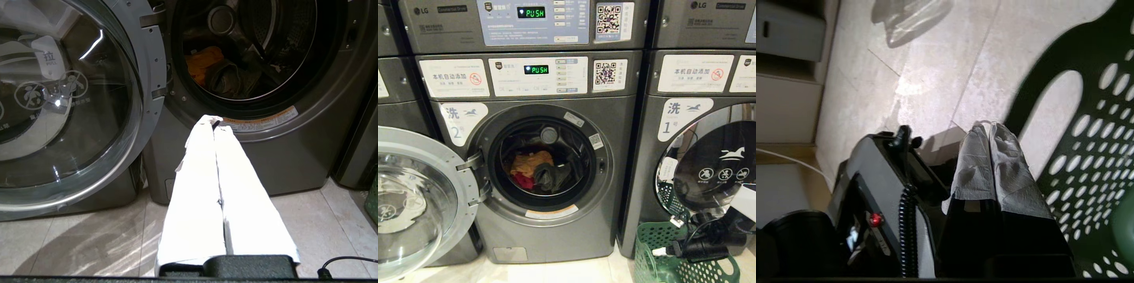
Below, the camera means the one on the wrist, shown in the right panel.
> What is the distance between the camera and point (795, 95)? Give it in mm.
Around 1564mm
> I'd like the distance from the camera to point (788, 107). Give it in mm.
Around 1556mm
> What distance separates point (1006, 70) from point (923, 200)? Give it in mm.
Around 346mm
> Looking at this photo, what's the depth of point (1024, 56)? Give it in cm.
Around 53.2cm
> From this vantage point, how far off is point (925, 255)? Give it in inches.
Around 14.7in
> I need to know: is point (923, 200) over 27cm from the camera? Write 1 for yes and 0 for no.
1
